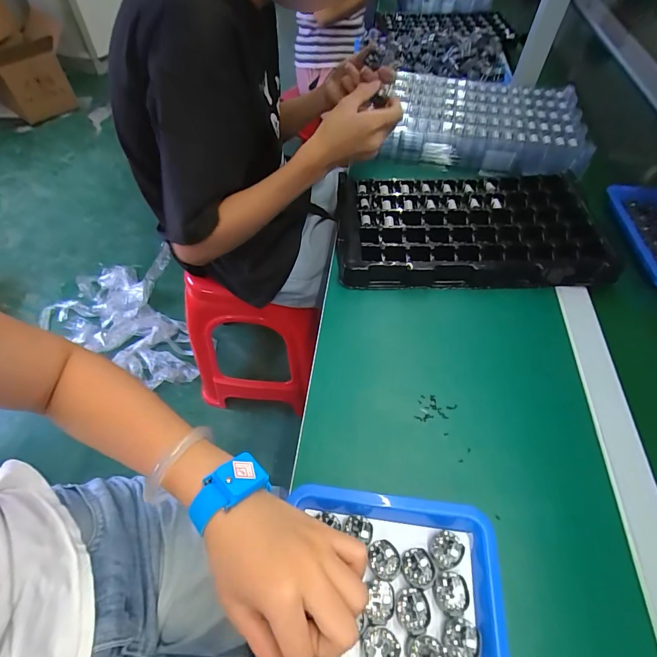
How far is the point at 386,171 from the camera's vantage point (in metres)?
0.677

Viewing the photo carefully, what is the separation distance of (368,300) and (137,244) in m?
1.317

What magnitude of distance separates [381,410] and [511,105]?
61.5 centimetres

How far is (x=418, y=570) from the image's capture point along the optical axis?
309 mm

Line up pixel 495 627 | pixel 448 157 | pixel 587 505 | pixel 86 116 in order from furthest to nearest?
pixel 86 116, pixel 448 157, pixel 587 505, pixel 495 627

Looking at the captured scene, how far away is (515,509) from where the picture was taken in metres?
0.345

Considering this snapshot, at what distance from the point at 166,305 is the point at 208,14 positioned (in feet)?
3.274

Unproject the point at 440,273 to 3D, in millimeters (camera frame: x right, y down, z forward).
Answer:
(143, -70, 489)

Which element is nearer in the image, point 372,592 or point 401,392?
point 372,592

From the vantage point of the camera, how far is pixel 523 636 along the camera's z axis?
0.294 metres

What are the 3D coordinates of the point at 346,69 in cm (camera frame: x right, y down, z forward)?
(2.7, -38.9, 57.8)

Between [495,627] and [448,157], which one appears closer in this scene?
[495,627]

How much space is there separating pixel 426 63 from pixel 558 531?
85.4 cm

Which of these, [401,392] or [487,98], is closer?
[401,392]

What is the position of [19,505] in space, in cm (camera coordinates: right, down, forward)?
(-28.4, 16.2, 35.2)

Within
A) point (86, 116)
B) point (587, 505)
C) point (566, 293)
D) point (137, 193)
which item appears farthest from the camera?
point (86, 116)

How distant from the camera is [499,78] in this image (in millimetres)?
782

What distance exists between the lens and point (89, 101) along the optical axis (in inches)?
81.78

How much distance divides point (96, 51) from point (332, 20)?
1754 millimetres

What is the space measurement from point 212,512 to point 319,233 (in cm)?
54.5

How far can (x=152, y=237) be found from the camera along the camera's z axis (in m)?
1.497

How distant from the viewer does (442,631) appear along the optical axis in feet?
0.937

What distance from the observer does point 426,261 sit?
495 mm
